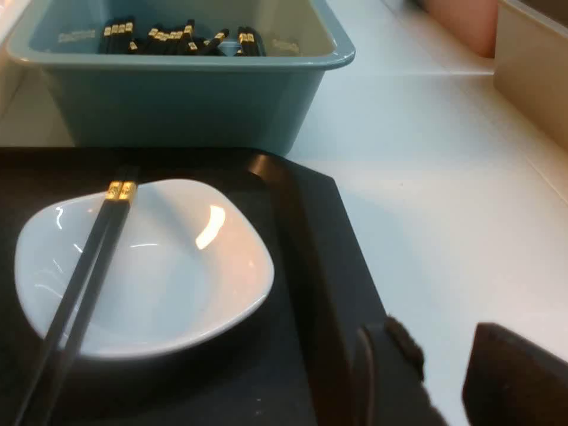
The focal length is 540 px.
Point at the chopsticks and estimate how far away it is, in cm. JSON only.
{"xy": [93, 260], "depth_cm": 28.4}
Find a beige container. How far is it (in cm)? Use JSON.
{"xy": [554, 71], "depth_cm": 43.8}
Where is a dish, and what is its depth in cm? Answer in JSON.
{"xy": [187, 278], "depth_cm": 31.0}
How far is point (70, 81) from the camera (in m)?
0.35
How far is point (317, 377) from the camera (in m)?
0.26
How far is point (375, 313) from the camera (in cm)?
26.2
